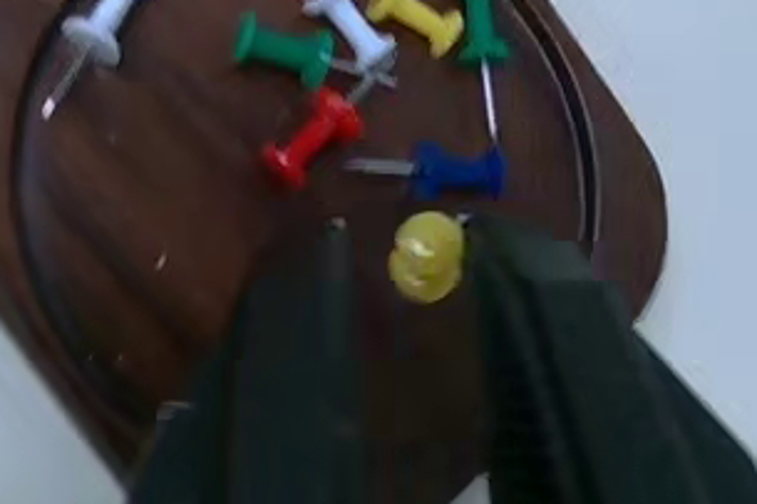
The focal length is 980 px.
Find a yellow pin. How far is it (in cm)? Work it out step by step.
Pixel: (425, 254)
Edges: (426, 212), (426, 304)
Span in pixels = 304 − 212 = 92 px
Physical span ≈ 1.1 cm
Distance from the camera = focal length × physical span ÷ span in pixels = 980 × 1.1 ÷ 92 = 11.7 cm
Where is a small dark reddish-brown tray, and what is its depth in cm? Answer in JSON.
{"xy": [18, 147], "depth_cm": 12.2}
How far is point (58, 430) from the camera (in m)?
0.124
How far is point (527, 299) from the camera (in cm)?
7.6
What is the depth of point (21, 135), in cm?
12.2
